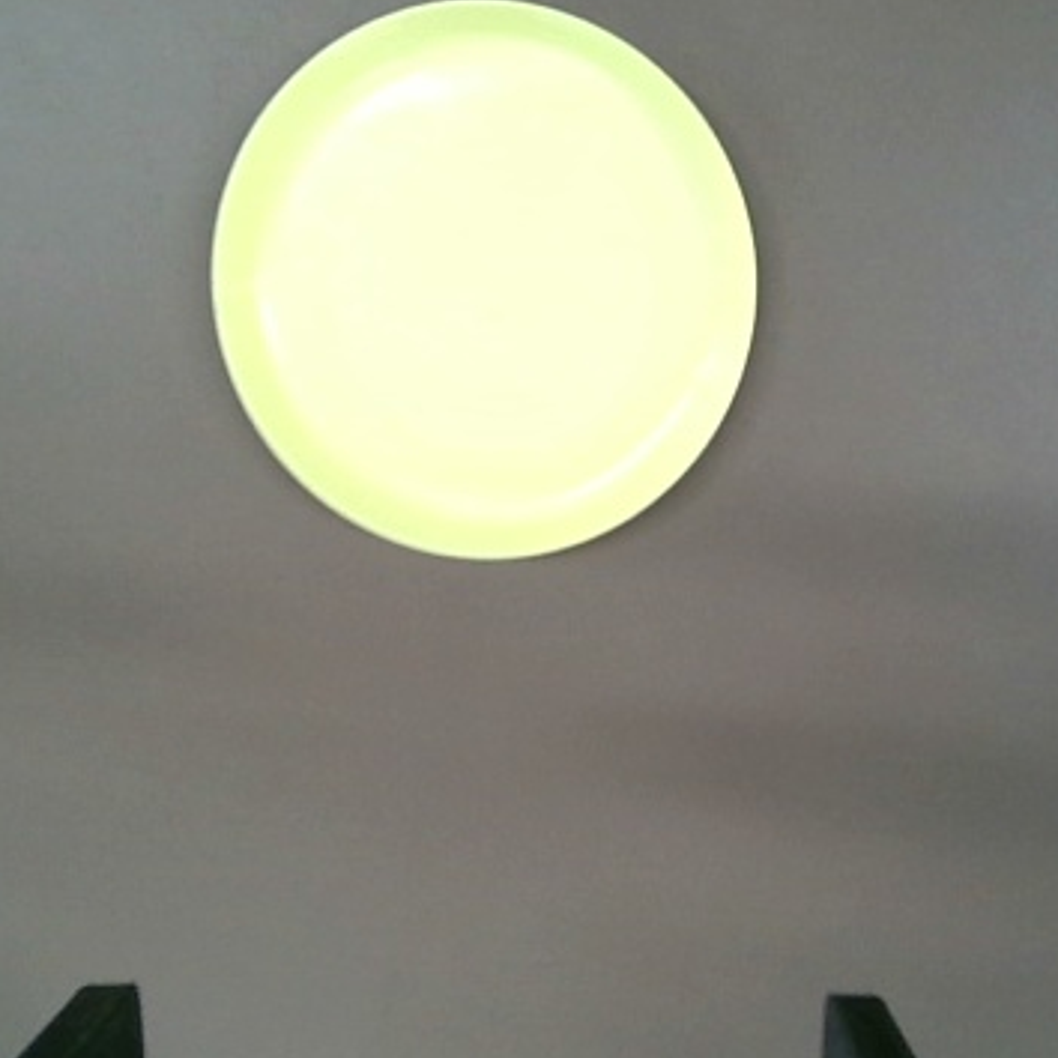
(1) The yellow plate at [488, 264]: how wide? [millimetres] Tell me briefly.
Solution: Around 185 millimetres across.
(2) I want to know how far the yellow plate at [488, 264] is from the camera. [millimetres] Tell me briefly.
Solution: Approximately 402 millimetres.
